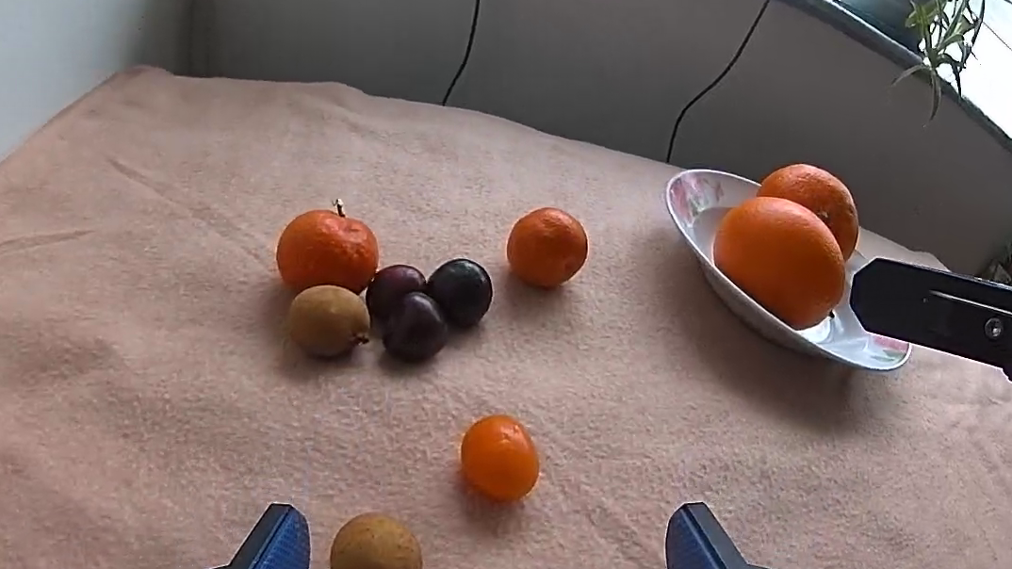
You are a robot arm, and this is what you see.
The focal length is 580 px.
- If the large orange near x=774, y=248 were moved halfway toward the small orange fruit near x=501, y=464, would it then be left of the small orange fruit near x=501, y=464 in the camera's view?
- No.
- Knock the small brown fruit near x=376, y=554 into the large orange near x=774, y=248: which way does the large orange near x=774, y=248 go on camera, right or left?
- Right.
- Is `depth(the small orange fruit near x=501, y=464) - depth(the large orange near x=774, y=248)` positive or negative?
- Negative.
